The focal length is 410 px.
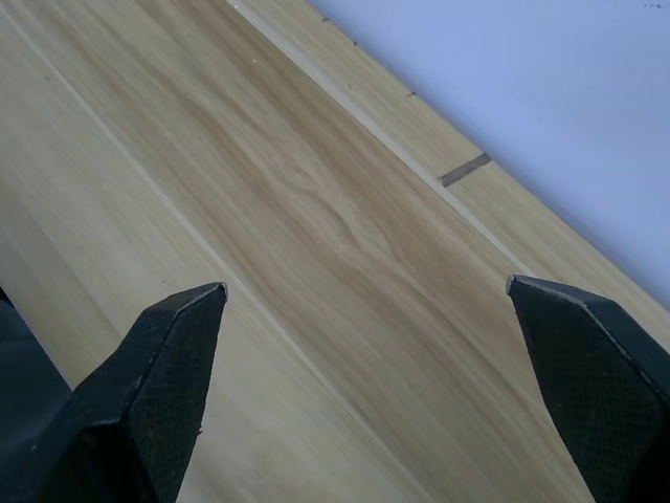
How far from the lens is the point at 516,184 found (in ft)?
0.90

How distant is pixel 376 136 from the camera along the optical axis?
0.27 meters

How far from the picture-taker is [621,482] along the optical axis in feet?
0.21

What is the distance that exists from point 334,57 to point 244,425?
246 mm

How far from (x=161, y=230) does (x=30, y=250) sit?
0.07m

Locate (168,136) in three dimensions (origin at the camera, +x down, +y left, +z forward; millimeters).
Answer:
(-72, 104, 247)

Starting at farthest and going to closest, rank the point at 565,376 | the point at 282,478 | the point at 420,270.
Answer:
the point at 420,270 → the point at 282,478 → the point at 565,376

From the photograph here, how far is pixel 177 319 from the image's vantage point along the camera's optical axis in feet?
0.24

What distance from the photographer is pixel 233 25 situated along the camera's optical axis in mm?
290

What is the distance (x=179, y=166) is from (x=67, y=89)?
0.309 ft

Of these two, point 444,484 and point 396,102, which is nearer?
point 444,484

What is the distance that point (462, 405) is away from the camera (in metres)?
0.21

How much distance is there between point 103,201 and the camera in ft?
0.74

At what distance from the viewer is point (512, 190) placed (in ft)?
0.89

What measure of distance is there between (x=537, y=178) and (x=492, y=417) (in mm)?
185

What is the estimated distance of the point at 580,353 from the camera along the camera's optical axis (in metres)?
0.07

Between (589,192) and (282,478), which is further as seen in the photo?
(589,192)

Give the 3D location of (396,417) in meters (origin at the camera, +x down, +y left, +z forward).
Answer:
(0.081, -0.029, 0.203)

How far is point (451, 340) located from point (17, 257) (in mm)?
235

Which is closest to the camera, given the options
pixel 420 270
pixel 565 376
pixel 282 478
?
pixel 565 376

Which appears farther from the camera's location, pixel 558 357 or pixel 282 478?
pixel 282 478

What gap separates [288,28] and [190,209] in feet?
0.53

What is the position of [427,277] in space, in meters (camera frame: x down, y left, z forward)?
(0.013, -0.052, 0.235)
